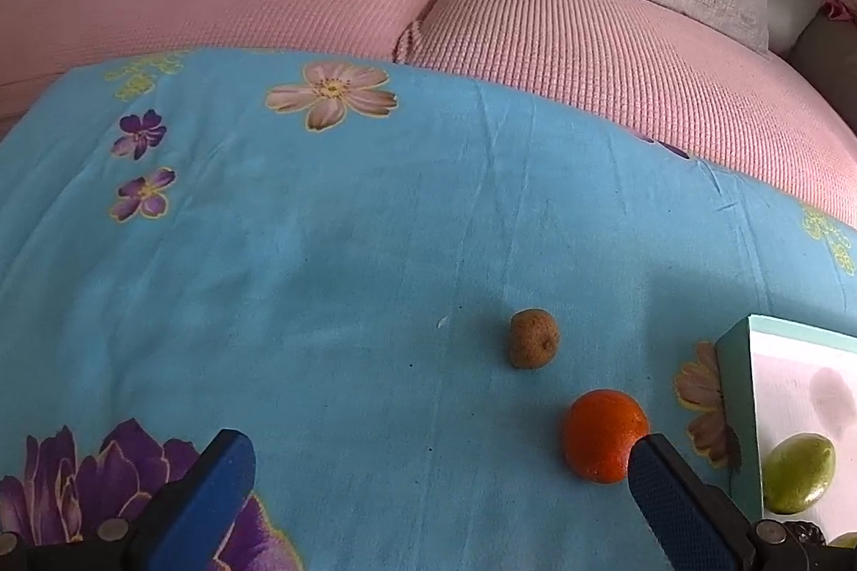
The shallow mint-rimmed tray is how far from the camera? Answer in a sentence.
The camera depth at the shallow mint-rimmed tray is 18.6 cm.
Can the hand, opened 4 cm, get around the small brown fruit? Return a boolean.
true
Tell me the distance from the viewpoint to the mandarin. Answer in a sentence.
The mandarin is at a depth of 15.8 cm.
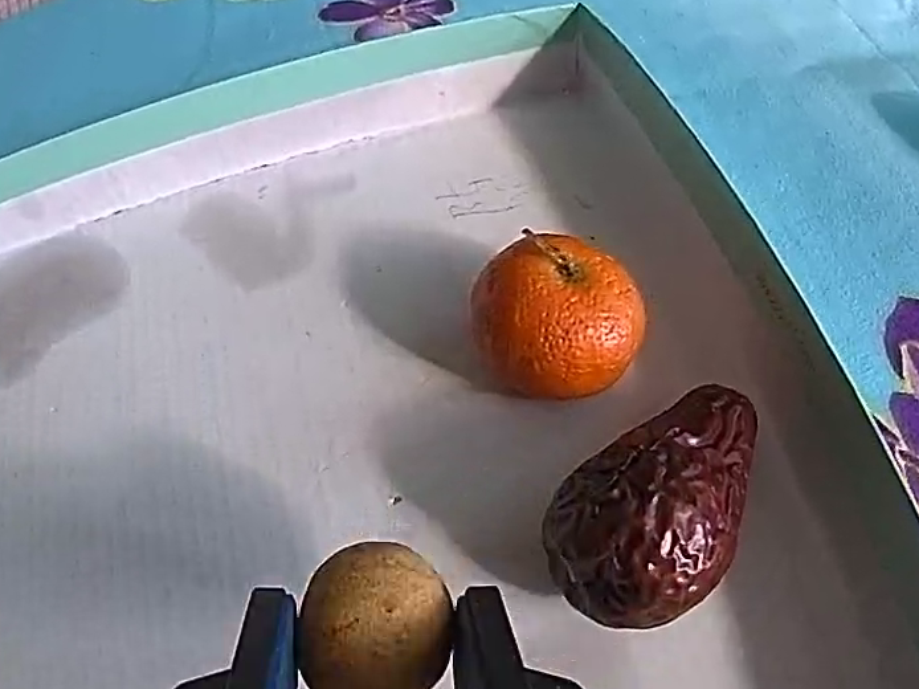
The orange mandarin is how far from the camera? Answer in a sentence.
The camera depth at the orange mandarin is 15.8 cm.
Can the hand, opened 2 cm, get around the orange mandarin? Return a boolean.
false
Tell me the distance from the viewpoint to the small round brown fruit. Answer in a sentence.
The small round brown fruit is at a depth of 11.3 cm.
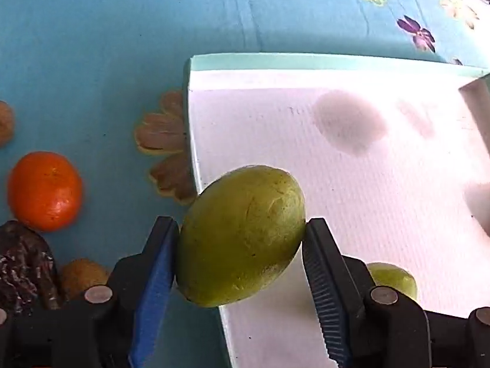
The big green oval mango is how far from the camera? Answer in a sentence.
The camera depth at the big green oval mango is 10.1 cm.
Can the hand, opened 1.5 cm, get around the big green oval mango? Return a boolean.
false
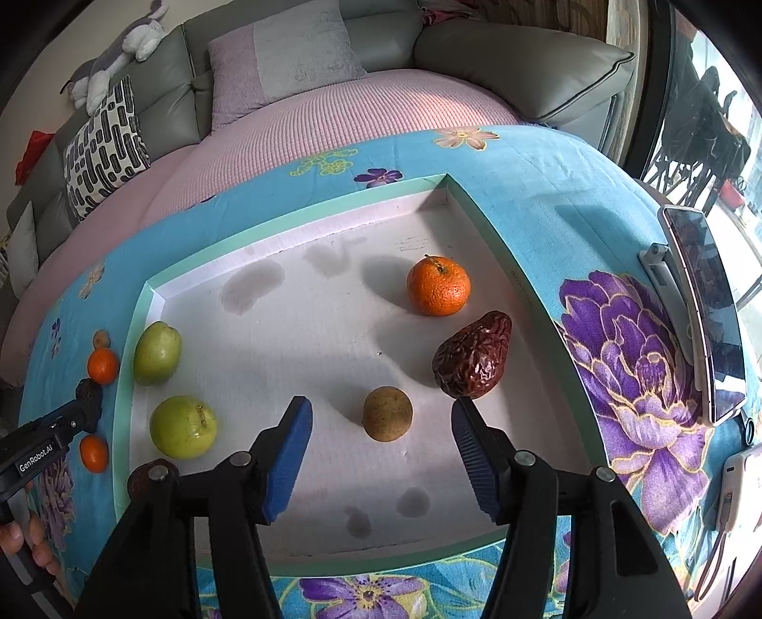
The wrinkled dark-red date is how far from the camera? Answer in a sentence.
The camera depth at the wrinkled dark-red date is 12.8 cm.
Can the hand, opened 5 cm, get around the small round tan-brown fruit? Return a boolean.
true
